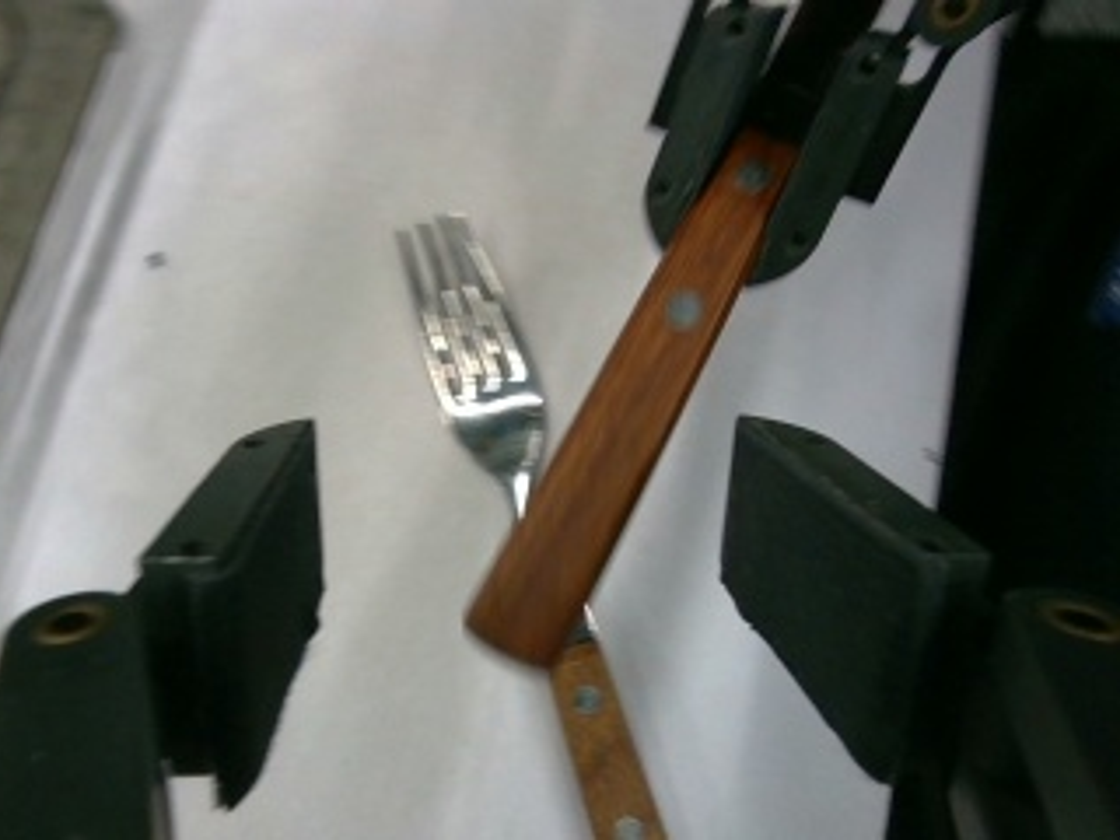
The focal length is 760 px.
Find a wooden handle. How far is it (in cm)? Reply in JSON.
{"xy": [561, 544], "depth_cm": 11.4}
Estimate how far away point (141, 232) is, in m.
0.21
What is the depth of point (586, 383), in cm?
18.8
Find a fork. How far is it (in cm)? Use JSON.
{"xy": [495, 407], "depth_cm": 18.7}
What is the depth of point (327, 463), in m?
0.19
